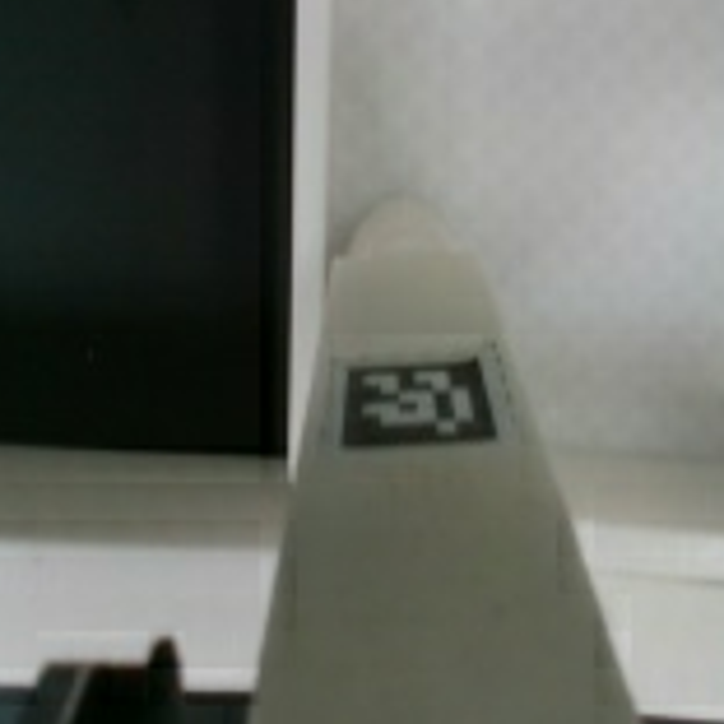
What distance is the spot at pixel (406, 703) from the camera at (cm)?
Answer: 7.0 cm
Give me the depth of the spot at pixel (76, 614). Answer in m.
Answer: 0.171 m
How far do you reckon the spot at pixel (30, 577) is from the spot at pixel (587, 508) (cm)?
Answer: 12.7 cm
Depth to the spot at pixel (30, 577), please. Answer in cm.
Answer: 16.9 cm
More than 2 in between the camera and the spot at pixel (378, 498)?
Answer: yes
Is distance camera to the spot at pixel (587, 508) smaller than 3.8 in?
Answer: no
